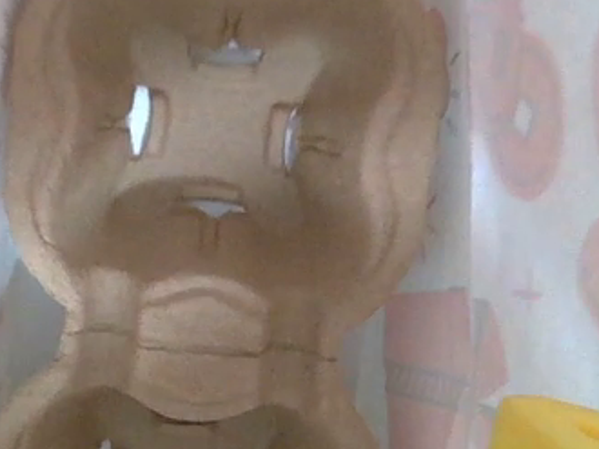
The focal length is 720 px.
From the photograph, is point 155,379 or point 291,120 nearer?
point 155,379

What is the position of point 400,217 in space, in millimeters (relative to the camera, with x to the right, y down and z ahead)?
(25, -2, 185)

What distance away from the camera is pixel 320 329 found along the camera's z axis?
18.7 centimetres

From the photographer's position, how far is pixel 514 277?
15.8 cm

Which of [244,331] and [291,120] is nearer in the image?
[244,331]

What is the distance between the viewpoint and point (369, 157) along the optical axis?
186mm

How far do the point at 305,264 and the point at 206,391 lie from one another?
4.3 centimetres

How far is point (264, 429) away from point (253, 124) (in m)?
0.096

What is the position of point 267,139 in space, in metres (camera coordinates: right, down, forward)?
(-0.010, -0.027, 0.221)

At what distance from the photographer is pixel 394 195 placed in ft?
0.608

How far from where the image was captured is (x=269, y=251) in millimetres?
203

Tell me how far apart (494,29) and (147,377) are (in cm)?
11.7

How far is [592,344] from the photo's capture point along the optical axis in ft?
0.435

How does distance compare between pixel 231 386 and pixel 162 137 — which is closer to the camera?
pixel 231 386

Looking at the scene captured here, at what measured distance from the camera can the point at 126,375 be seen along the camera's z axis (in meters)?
0.181

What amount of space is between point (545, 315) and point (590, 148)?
0.114 ft

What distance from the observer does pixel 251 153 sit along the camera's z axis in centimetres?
22.1

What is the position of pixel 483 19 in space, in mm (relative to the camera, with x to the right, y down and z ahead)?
(42, -48, 169)

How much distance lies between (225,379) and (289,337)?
19mm

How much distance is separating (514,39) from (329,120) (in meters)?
0.062

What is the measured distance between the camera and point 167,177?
218 mm
